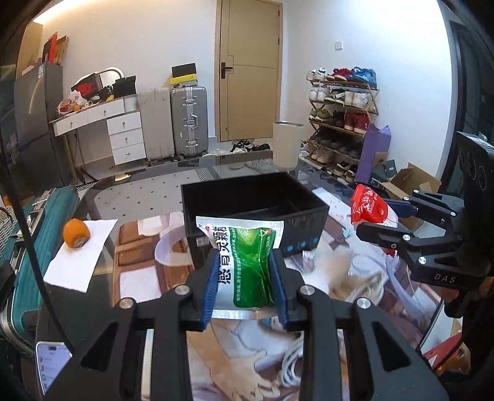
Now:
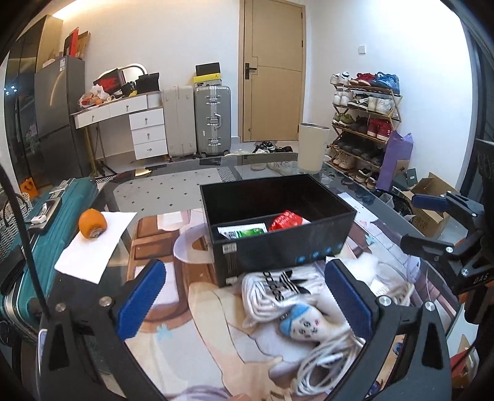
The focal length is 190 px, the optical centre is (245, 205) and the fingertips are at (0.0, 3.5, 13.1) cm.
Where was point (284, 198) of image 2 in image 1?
[261, 195]
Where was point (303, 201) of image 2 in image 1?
[280, 197]
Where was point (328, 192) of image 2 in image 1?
[302, 188]
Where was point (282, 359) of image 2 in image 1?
[265, 352]
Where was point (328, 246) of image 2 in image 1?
[302, 240]
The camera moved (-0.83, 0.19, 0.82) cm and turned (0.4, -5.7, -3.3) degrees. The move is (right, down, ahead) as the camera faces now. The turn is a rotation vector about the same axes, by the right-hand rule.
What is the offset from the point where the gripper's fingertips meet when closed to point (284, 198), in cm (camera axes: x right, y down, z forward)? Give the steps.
Same point in image 1: (261, 195)
Lens distortion: small
Without the rotation = (261, 195) rotated by (-0.4, 5.7, 3.3) degrees = (281, 198)
Parallax in x = 281 − 284 = -3 px, too small to triangulate
Depth ≈ 30.3 cm
Right of the camera = (x − centre x) × depth / focal length = (284 − 245) × 30.3 / 190 = 6.2 cm
Down from the camera = (y − centre y) × depth / focal length = (198 − 205) × 30.3 / 190 = -1.1 cm
Offset = (right, down, depth) − fingertips = (6.2, -1.1, 30.3) − (0.0, 3.5, 13.1) = (6.2, -4.6, 17.2) cm
Is that point where the fingertips would close? no
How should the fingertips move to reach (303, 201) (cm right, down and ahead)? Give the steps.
Same point in image 1: (280, 197)
Lens distortion: small
Without the rotation = (280, 197) rotated by (-0.4, 5.7, 3.3) degrees = (300, 201)
Parallax in x = 300 − 303 = -3 px, too small to triangulate
Depth ≈ 30.9 cm
Right of the camera ≈ 9.7 cm
Down from the camera ≈ -0.6 cm
Offset = (right, down, depth) − fingertips = (9.7, -0.6, 30.9) − (0.0, 3.5, 13.1) = (9.7, -4.1, 17.8) cm
Is that point where the fingertips would close? no
